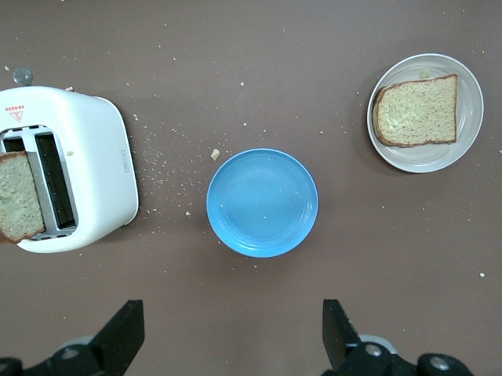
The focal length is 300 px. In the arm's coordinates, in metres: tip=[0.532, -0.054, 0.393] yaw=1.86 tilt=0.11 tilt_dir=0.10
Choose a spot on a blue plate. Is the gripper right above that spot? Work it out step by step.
Blue plate: pixel (262, 193)
Spot straight below the gripper: (252, 184)
Offset right in the picture ~ 0.018 m
Offset up in the picture ~ -0.018 m
Picture right, in the arm's axes = (cos(yaw), sin(yaw)) = (cos(1.86), sin(1.86)) = (-0.285, 0.958)
Picture up, in the arm's axes = (-sin(yaw), cos(yaw)) = (-0.958, -0.285)
Move = offset right * picture right + offset up * picture up = 0.018 * (-0.285, 0.958) + (-0.018) * (-0.958, -0.285) = (0.012, 0.022) m
Target = tip + move = (0.532, -0.054) + (0.012, 0.022) = (0.544, -0.032) m
Distance to move = sqrt(0.012**2 + 0.022**2) = 0.025 m
Lined up (within 0.02 m)? 0.025 >= 0.02, so no
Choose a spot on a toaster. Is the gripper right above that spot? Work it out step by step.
Toaster: pixel (70, 132)
Spot straight below the gripper: (252, 184)
Offset right in the picture ~ -0.227 m
Offset up in the picture ~ 0.098 m
Picture right, in the arm's axes = (cos(yaw), sin(yaw)) = (cos(1.86), sin(1.86)) = (-0.285, 0.958)
Picture up, in the arm's axes = (-sin(yaw), cos(yaw)) = (-0.958, -0.285)
Move = offset right * picture right + offset up * picture up = -0.227 * (-0.285, 0.958) + 0.098 * (-0.958, -0.285) = (-0.029, -0.245) m
Target = tip + move = (0.532, -0.054) + (-0.029, -0.245) = (0.503, -0.299) m
Distance to move = sqrt((-0.029)**2 + (-0.245)**2) = 0.247 m
Lined up (within 0.02 m)? 0.247 >= 0.02, so no
